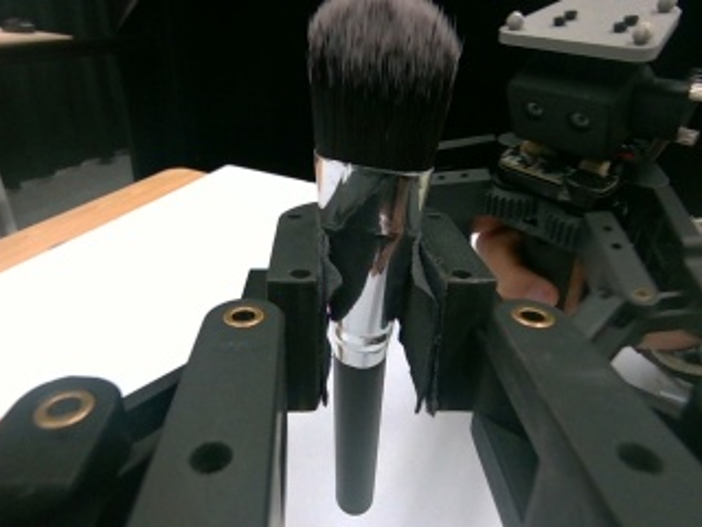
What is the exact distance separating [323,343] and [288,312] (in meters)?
0.012

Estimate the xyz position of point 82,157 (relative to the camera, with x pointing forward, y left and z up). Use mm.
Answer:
(2362, 1377, 545)

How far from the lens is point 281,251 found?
0.089 m

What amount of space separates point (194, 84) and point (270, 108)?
26.5cm

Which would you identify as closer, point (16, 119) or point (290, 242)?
point (290, 242)

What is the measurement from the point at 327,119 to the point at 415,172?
0.018 m

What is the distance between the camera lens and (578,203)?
0.193 m

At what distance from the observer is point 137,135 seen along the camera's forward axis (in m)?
1.454

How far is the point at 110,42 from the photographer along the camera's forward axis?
4.083 ft

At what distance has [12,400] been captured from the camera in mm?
277

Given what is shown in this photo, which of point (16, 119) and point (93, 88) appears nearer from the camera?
point (16, 119)

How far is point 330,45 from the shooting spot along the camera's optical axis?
0.076 meters

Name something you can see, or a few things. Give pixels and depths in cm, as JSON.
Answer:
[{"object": "makeup brush", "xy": [371, 198], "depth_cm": 8.6}]

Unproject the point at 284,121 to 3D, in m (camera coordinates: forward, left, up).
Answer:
(1.181, 0.168, 0.353)

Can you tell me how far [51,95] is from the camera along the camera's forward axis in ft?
6.977

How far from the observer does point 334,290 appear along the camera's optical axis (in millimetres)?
95

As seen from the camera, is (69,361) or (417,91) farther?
(69,361)

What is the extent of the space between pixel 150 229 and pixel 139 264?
0.236 ft
